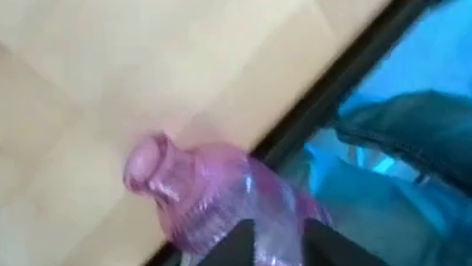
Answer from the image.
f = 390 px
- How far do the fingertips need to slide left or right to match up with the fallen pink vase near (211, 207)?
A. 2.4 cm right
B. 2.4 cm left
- B
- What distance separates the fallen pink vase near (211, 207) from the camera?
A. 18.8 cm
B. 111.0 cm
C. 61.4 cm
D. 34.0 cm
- A
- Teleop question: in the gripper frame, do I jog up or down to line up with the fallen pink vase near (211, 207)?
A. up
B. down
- B
